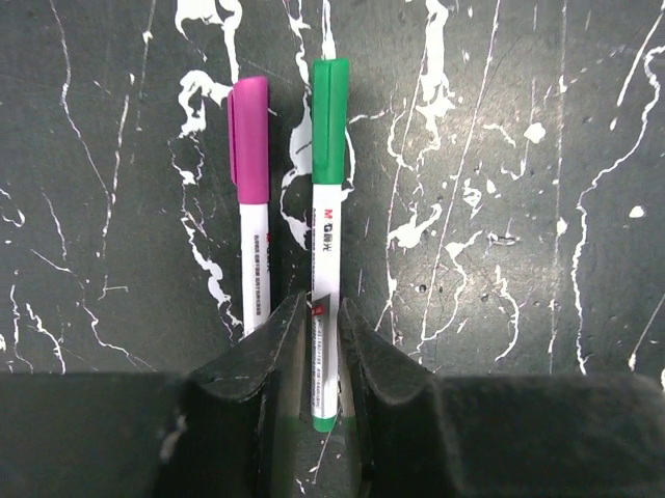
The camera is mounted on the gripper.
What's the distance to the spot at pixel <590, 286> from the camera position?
0.154 metres.
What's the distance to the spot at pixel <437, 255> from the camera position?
0.154 metres.
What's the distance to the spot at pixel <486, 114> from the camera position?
0.141 metres.
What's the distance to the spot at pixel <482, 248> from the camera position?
0.153 metres.
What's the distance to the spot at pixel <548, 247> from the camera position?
0.151 metres.
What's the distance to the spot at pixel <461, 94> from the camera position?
0.139 metres.
